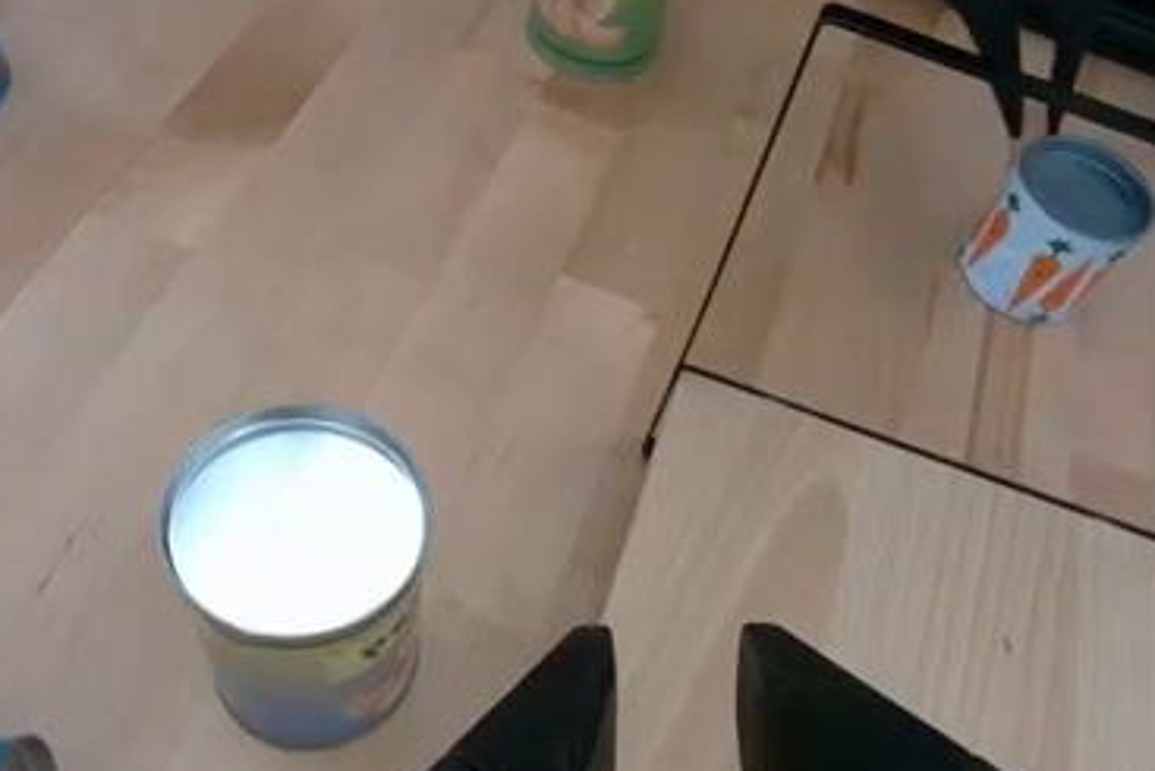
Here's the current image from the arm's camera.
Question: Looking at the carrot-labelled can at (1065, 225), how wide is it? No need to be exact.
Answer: Approx. 58 mm

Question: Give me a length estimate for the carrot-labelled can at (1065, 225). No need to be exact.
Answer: Approx. 84 mm

